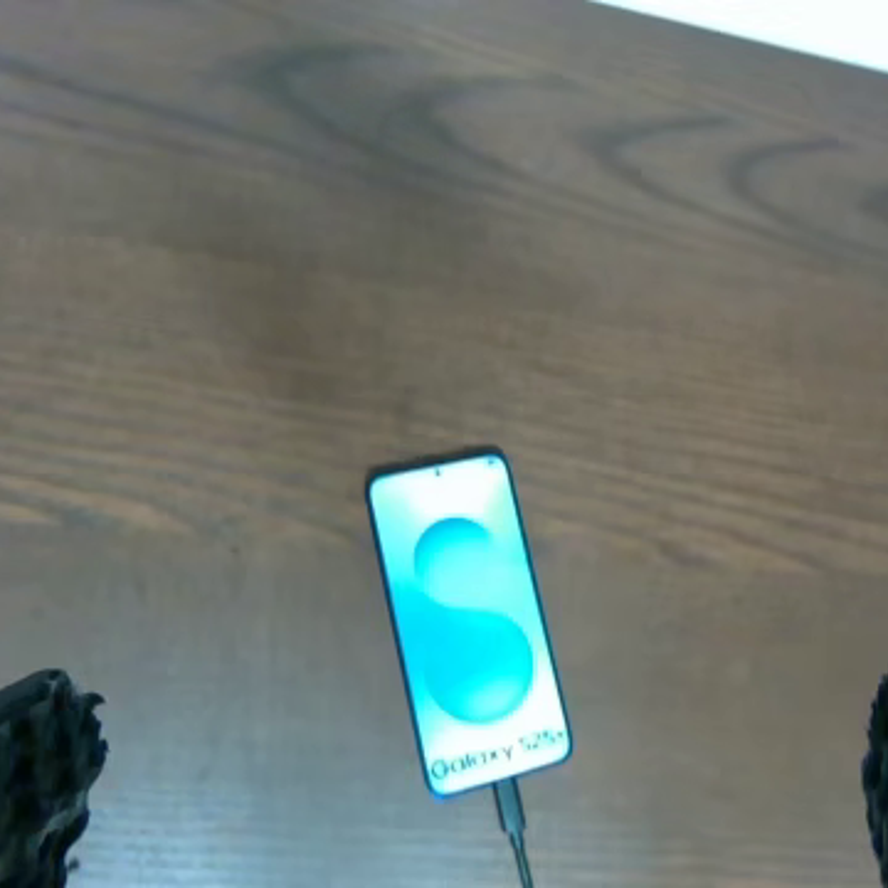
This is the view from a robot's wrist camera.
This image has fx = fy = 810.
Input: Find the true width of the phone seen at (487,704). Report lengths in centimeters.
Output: ~7.3 centimeters
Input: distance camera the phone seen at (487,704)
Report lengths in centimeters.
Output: ~39.0 centimeters
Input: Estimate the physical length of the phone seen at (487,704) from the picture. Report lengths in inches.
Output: ~6.3 inches
